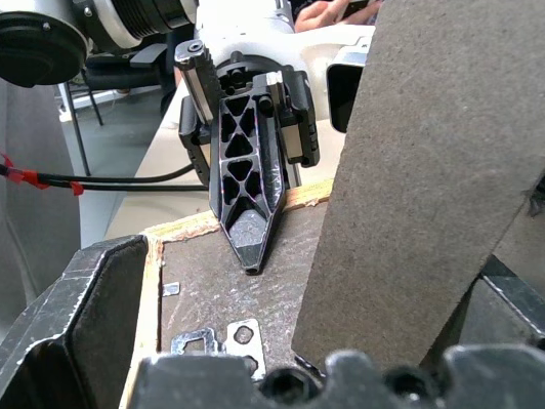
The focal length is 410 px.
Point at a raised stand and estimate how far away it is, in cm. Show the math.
Pixel: (434, 176)
Endpoints: (344, 150), (526, 198)
Size in pixels = sqrt((526 - 344)^2 + (198 - 150)^2) = 188 px
Physical size ≈ 3.2 cm
Distance = focal length * physical size / size in pixels = 410 * 3.2 / 188 = 7.0 cm
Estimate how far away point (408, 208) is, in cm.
7.5
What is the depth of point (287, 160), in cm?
18.3
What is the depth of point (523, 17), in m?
0.06
